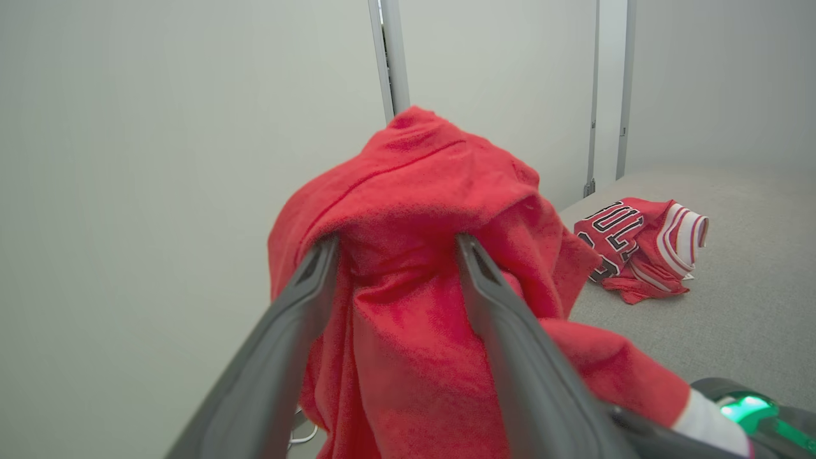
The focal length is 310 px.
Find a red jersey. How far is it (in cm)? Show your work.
Position in the image: (637, 245)
Endpoints: (635, 198), (655, 297)
Size in the image = √((655 − 635)² + (297 − 198)²) = 101 px
True size ≈ 14.8 cm
Distance = focal length × true size / size in the image = 310 × 14.8 / 101 = 45.4 cm
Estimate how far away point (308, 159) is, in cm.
62.2
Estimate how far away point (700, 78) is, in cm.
97.9
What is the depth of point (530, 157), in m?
1.13
